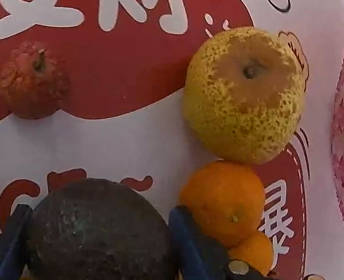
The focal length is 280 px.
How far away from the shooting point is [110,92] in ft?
0.451

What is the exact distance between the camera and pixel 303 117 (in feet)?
0.757

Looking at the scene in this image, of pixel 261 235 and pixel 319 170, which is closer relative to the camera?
pixel 261 235

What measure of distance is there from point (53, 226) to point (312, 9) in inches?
13.17

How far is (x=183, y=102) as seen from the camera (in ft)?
0.491

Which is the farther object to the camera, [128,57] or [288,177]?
[288,177]

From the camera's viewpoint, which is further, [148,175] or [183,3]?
[183,3]

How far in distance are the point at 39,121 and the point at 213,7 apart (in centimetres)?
14.1

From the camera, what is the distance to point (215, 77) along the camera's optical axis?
4.95 inches

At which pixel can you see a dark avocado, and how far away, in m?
(104,265), 0.079 m

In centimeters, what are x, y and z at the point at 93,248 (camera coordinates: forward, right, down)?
(7.8, -2.3, 3.3)

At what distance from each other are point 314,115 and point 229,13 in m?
0.127

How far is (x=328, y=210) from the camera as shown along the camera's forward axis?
257mm

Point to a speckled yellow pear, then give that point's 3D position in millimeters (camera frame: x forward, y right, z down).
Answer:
(243, 96), at (121, 32, -19)

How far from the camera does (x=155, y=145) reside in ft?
0.489

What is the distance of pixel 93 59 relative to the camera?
13.4 cm

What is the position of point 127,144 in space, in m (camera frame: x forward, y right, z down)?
(0.141, -0.022, 0.002)

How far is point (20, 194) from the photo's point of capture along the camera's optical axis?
0.111 metres

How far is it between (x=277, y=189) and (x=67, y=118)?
0.530ft
